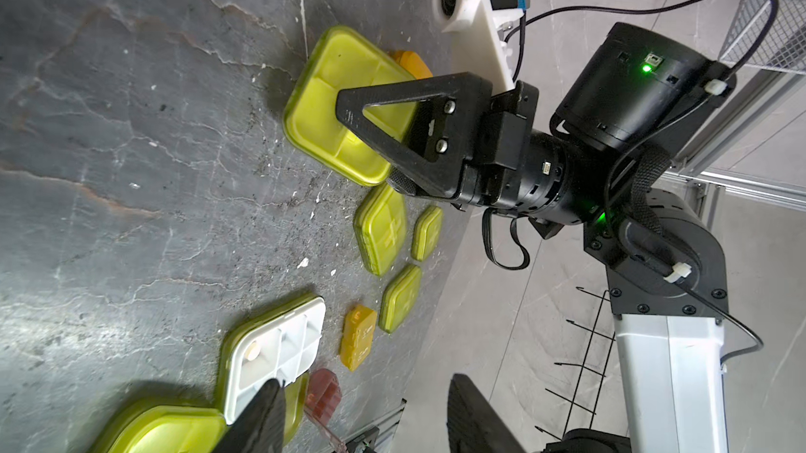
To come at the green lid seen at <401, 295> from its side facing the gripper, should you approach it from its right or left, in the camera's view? left
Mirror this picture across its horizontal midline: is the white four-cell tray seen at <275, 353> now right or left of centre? left
